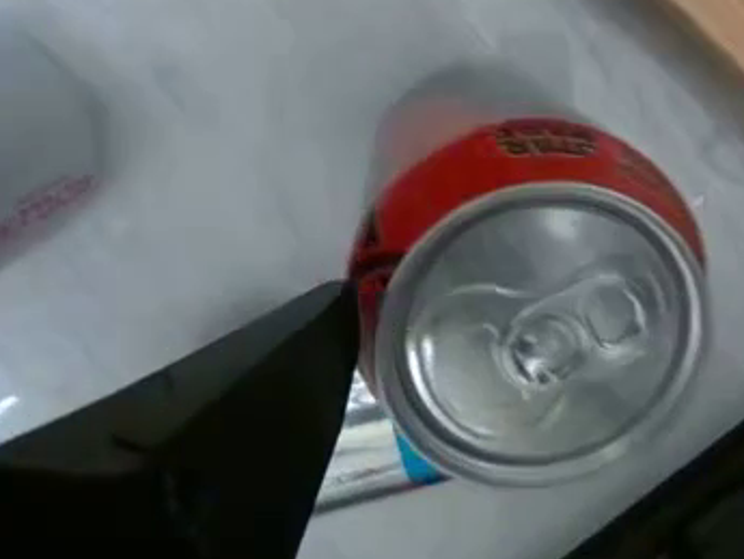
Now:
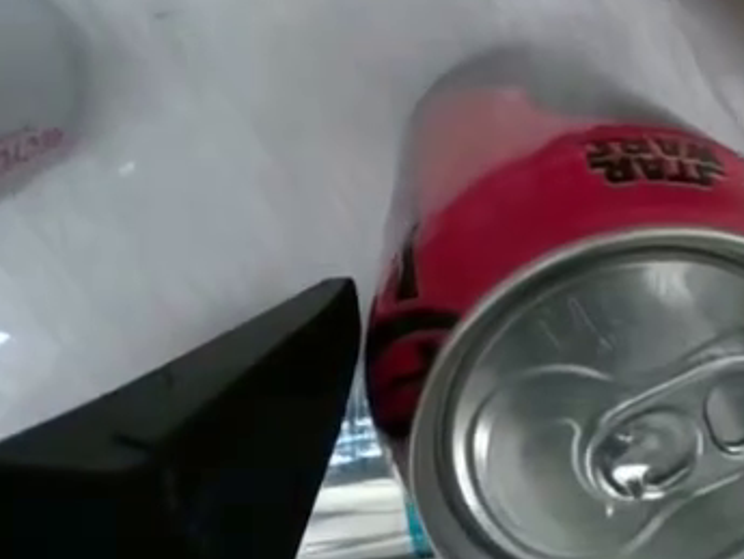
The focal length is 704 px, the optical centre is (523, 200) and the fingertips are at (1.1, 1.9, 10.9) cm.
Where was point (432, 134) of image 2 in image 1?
[391, 139]
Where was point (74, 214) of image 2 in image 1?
[101, 249]
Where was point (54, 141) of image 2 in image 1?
[85, 187]
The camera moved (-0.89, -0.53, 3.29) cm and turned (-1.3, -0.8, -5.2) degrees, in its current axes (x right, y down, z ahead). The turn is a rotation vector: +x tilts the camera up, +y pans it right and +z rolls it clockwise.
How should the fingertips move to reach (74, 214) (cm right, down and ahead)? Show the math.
Same point in image 1: (101, 249)
Lens distortion: small
With the camera's turn undone = (101, 249) rotated by (1.3, 0.8, 5.2) degrees = (113, 195)
Shift in x = 113 - 74 = 39 px
Pixels from centre = 113 - 523 = -410 px
Depth = (focal length * move right - pixels from centre * move ahead) / shift = (704 * (-0.89) - (-410) * 3.29) / 39 = (-626.56 - (-1348.9)) / 39 = 722.34 / 39 = 18.5 cm
Right of the camera = (x - centre x) * depth / focal length = (74 - 523) * 18.5 / 704 = -11.8 cm
Down from the camera = (y - centre y) * depth / focal length = (214 - 200) * 18.5 / 704 = 0.4 cm
From the fingertips = (right, down, depth) - fingertips = (-11.8, 0.4, 18.5) - (1.1, 1.9, 10.9) = (-12.9, -1.5, 7.6) cm
Between the fingers? no
